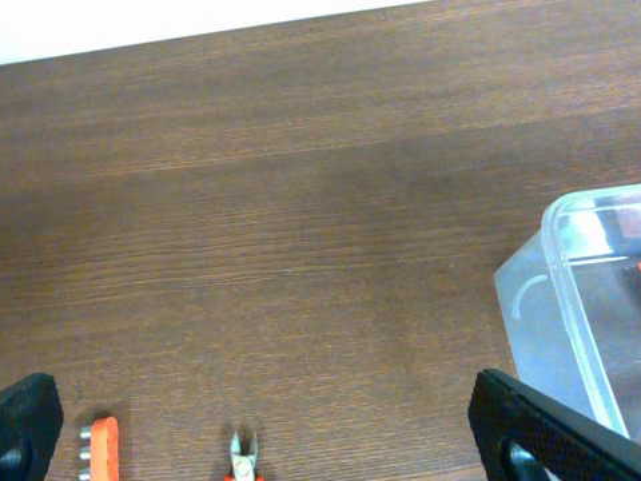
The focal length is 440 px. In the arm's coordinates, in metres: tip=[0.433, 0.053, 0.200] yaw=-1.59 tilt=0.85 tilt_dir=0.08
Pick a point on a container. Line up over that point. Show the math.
Container: at (565, 301)
Where the gripper would land: (299, 412)
Error right in the picture ~ 0.131 m
Error up in the picture ~ 0.049 m
Picture right, in the arm's axes = (cos(yaw), sin(yaw)) = (cos(-1.59), sin(-1.59)) = (-0.019, -1.000)
Picture up, in the arm's axes = (-sin(yaw), cos(yaw)) = (1.000, -0.019)
Move = error right * picture right + error up * picture up = 0.131 * (-0.019, -1.000) + 0.049 * (1.000, -0.019) = (0.047, -0.132) m
Goal = tip + move = (0.433, 0.053) + (0.047, -0.132) = (0.480, -0.079) m
Distance to move = sqrt(0.047**2 + (-0.132)**2) = 0.140 m
Lined up before the move (within 0.02 m)? 0.140 >= 0.02, so no
